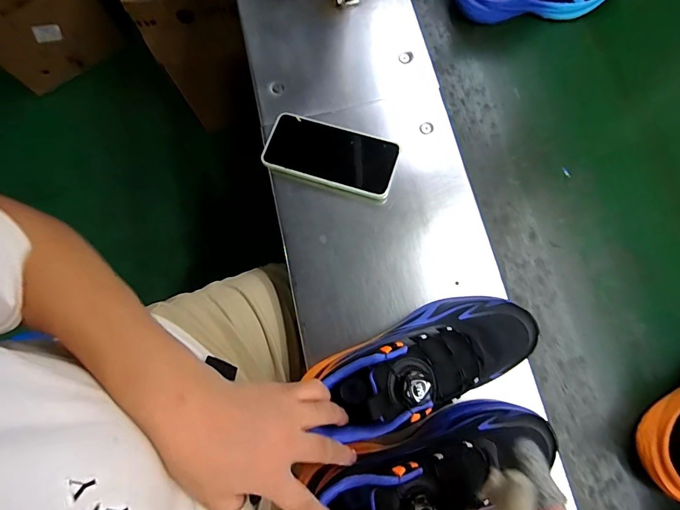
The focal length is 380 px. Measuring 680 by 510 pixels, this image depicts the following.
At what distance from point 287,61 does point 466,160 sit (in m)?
0.274

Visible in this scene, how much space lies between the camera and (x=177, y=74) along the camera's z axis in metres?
1.048

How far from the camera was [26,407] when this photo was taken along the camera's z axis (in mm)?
185

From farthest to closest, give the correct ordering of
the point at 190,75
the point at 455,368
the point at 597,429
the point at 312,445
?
the point at 190,75
the point at 597,429
the point at 455,368
the point at 312,445

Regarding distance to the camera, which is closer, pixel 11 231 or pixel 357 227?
pixel 11 231

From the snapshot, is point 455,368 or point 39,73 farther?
point 39,73

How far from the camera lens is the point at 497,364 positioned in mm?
357

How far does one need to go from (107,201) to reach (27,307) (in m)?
1.050

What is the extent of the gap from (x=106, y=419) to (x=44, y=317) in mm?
85

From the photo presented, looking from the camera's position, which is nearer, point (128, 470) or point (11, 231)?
point (128, 470)

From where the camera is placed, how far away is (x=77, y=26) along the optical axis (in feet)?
3.903

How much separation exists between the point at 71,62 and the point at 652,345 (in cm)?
167.9

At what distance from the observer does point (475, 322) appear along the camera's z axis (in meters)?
0.372

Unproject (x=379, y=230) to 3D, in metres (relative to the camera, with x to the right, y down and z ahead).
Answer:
(0.048, -0.030, 0.454)

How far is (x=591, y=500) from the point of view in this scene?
1.309ft

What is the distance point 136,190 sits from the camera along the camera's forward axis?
117.3 centimetres

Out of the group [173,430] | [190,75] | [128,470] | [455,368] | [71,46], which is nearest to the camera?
[128,470]

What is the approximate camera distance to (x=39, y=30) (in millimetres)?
1161

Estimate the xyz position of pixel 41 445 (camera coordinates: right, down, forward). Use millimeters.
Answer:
(-137, 88, 180)

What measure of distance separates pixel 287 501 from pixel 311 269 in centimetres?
23.9

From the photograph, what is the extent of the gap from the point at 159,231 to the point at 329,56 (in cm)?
87.4

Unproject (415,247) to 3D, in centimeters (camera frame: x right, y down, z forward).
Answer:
(9.0, -0.9, 45.2)

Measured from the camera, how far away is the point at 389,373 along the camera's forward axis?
0.310m
